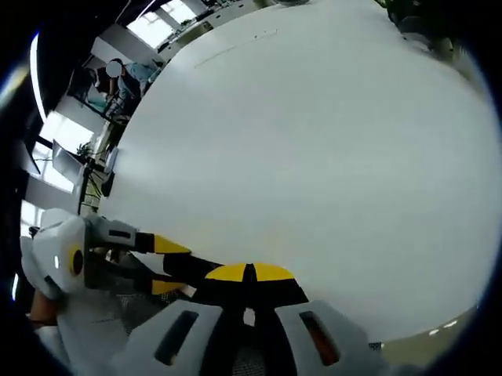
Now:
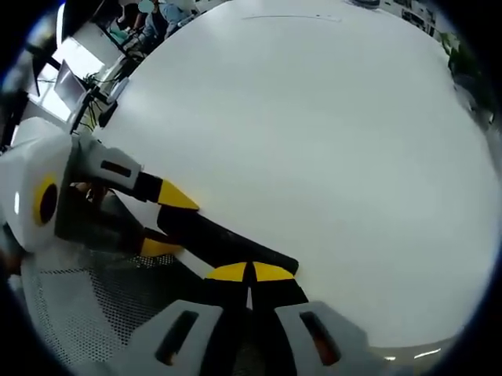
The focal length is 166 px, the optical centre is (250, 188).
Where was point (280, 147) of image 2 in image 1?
[238, 184]
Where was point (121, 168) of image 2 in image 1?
[123, 233]
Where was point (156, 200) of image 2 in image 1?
[153, 251]
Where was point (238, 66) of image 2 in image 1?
[198, 117]
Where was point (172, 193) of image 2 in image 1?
[164, 243]
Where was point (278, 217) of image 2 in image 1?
[248, 244]
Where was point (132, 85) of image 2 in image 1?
[122, 153]
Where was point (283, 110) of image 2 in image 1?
[236, 148]
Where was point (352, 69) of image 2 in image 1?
[292, 79]
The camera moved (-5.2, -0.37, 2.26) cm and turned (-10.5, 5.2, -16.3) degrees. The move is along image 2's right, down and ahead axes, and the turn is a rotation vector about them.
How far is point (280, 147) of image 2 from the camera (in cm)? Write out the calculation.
Match in image 1: (238, 184)
Lens distortion: small
Corrected for the turn = (238, 184) rotated by (10.5, -5.2, 16.3) degrees = (228, 148)
Disparity in x = 228 - 280 = -52 px
Pixels from centre = 228 - 250 = -22 px
Depth = (focal length * move right - pixels from centre * move ahead) / disparity = (166 * (-5.2) - (-22) * 2.26) / (-52) = (-863.2 - (-49.72)) / (-52) = -813.48 / (-52) = 15.6 cm
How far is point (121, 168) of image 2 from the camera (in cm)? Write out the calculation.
Match in image 1: (123, 233)
Lens distortion: too large to triangulate
Estimated depth ~ 10.0 cm
